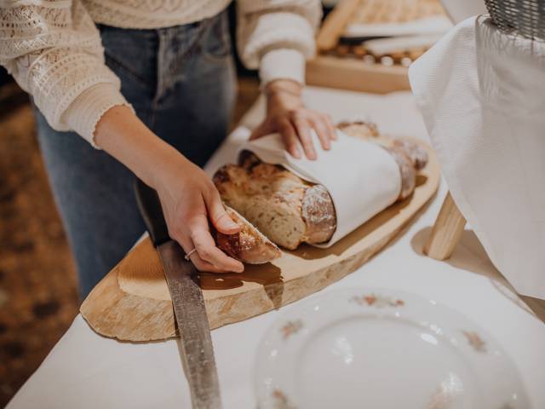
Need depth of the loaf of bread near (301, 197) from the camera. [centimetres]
Estimated at 97.0 cm.
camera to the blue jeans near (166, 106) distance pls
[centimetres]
Somewhere near 120.9 cm.
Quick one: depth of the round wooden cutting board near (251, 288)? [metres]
That's 0.917 m.
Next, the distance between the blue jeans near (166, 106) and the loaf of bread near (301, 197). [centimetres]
35.8 cm or so.
